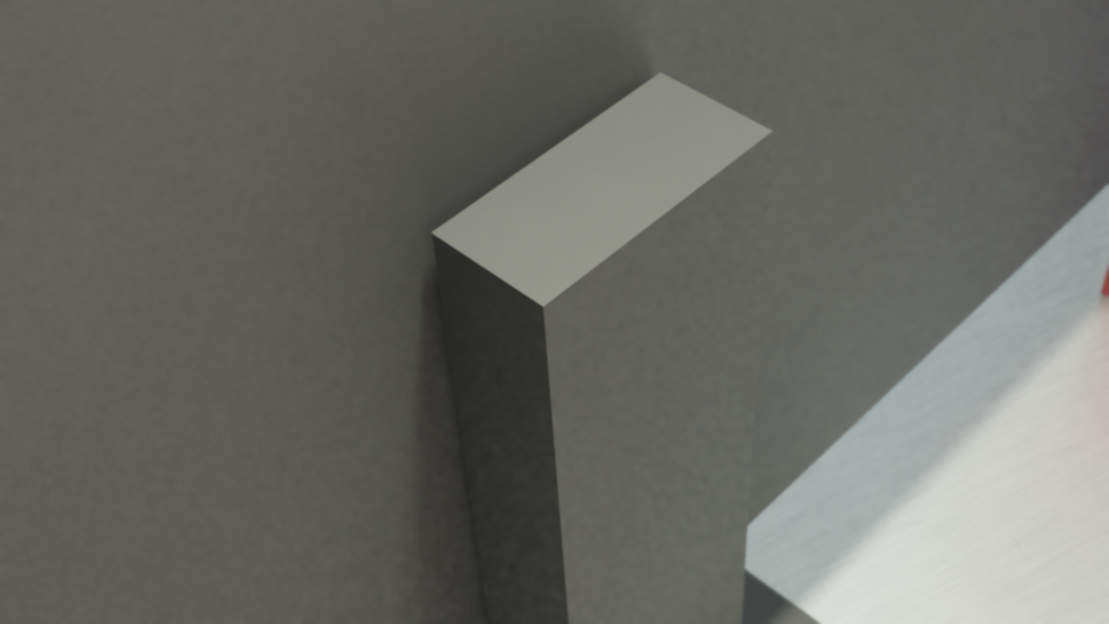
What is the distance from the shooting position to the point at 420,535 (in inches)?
11.50

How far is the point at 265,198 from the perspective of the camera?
218mm

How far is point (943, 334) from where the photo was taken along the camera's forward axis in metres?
0.453

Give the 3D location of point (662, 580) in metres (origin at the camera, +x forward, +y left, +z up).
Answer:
(0.319, -0.022, -0.055)

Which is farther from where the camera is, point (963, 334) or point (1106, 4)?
point (963, 334)

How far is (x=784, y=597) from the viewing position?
1.690 feet

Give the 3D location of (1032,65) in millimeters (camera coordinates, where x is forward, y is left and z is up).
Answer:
(403, -124, 64)

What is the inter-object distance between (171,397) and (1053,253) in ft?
1.599

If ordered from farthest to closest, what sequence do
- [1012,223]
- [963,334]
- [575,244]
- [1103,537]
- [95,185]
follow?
1. [963,334]
2. [1103,537]
3. [1012,223]
4. [575,244]
5. [95,185]

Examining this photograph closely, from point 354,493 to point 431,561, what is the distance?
0.036m

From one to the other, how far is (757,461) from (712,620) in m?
0.057

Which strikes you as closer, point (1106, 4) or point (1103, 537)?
point (1106, 4)

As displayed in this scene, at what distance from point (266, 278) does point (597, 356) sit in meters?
0.058

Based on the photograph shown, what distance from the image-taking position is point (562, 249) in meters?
0.243

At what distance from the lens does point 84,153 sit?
190 mm

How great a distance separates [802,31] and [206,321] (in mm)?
142

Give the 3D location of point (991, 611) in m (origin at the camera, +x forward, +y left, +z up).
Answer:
(0.517, -0.146, -0.100)

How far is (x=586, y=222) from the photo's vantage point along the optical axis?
0.809 feet

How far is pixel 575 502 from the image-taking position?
0.896 feet

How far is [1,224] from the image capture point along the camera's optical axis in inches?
7.34

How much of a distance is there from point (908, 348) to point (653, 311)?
0.196 metres

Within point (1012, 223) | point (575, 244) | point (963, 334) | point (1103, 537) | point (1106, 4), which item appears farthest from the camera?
point (963, 334)

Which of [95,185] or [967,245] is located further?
[967,245]
